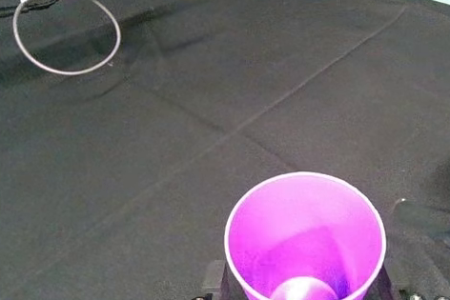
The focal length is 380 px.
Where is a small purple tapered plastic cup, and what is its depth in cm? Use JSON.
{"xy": [306, 234], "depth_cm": 19.6}
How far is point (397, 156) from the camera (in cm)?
28.9
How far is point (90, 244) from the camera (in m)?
0.245
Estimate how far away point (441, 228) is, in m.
0.242
